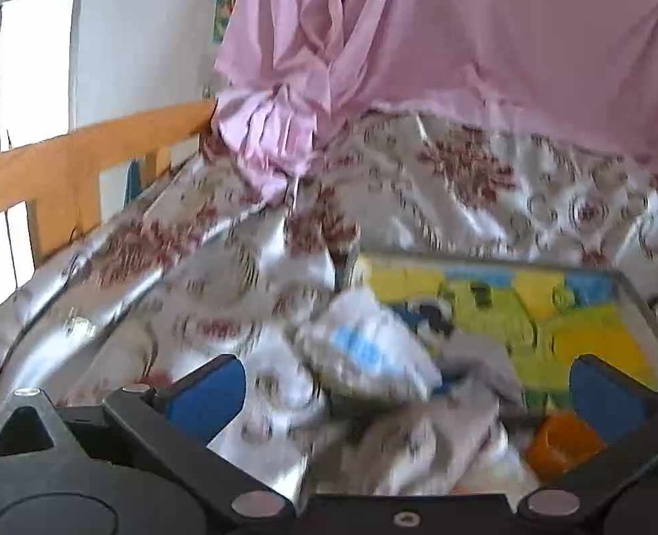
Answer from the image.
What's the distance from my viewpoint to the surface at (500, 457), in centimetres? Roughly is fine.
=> I'd estimate 31 cm.
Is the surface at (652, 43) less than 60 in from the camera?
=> yes
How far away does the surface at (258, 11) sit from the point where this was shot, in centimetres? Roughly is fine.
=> 104 cm, roughly.
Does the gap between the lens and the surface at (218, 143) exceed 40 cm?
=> yes
